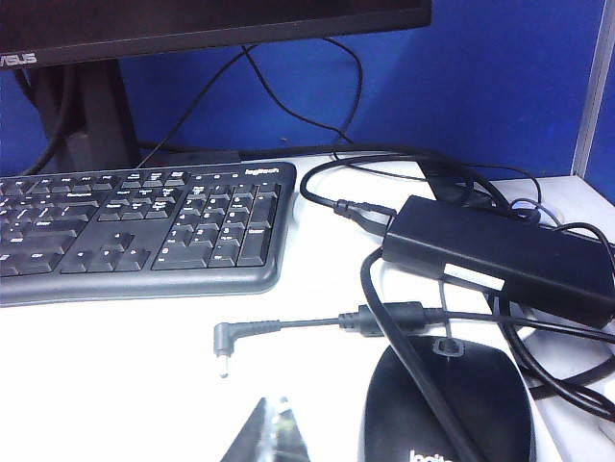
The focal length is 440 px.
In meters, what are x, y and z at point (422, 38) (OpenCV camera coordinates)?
(0.113, -0.197, 0.454)

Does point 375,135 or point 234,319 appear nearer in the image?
point 234,319

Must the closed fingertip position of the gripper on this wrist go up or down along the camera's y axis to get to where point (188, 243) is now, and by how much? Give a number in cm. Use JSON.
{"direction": "up", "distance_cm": 2.7}

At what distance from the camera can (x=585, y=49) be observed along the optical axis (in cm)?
45.9

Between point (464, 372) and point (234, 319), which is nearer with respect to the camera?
point (464, 372)

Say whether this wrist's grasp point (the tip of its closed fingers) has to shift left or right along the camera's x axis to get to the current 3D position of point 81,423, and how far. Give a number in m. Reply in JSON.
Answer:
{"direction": "left", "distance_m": 0.104}

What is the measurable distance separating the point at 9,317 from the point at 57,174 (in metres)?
0.161

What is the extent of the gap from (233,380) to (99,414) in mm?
66

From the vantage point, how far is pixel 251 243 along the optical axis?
0.299 metres

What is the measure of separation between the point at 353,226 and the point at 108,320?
0.187 metres

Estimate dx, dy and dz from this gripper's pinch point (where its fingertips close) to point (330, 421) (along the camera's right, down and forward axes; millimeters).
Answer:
(17, 52, 108)

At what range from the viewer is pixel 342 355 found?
0.236m

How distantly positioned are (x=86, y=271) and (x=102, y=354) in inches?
2.76

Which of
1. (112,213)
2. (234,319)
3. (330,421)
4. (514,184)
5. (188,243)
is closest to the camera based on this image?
(330,421)

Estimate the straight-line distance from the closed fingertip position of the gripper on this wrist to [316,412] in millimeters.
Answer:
123

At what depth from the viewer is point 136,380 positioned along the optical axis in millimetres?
234

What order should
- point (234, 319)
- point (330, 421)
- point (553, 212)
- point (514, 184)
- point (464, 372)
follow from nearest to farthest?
1. point (464, 372)
2. point (330, 421)
3. point (234, 319)
4. point (553, 212)
5. point (514, 184)

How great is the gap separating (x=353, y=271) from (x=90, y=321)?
0.172 metres

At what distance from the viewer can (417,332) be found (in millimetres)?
243

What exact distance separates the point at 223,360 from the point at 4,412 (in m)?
0.113

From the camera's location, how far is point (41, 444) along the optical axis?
20.5 centimetres

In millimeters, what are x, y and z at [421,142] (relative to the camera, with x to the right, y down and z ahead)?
(126, -101, 511)

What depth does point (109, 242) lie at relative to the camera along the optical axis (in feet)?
1.032

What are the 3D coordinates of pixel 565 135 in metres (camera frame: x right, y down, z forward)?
(0.290, -0.109, 0.505)

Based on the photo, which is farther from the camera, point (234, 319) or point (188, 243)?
point (188, 243)

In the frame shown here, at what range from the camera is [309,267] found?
308 millimetres

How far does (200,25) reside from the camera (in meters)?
0.317
